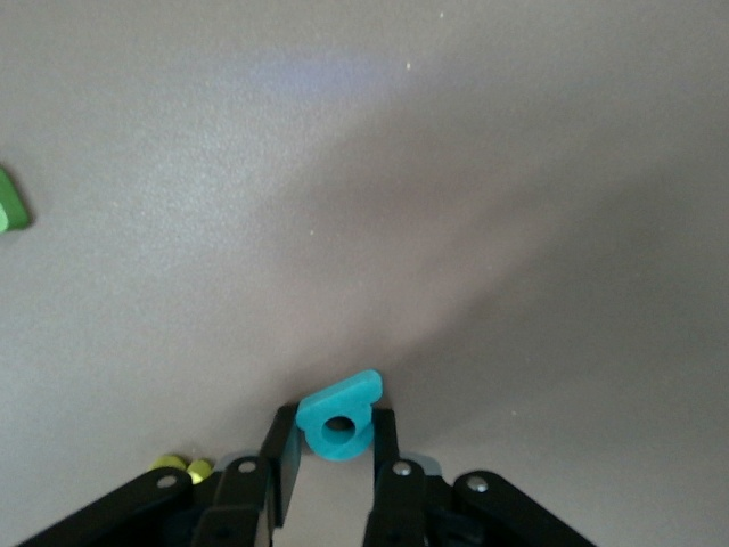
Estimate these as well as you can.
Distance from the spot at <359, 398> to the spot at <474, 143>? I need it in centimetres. Approximately 8.9 centimetres.
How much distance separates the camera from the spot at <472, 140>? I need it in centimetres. Approximately 13.5 centimetres.
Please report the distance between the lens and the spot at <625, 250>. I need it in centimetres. Approximately 14.1 centimetres.
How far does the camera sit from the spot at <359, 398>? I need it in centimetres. Approximately 14.6 centimetres.
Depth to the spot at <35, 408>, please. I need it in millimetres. Approximately 161 millimetres.
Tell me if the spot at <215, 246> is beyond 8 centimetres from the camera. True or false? True.
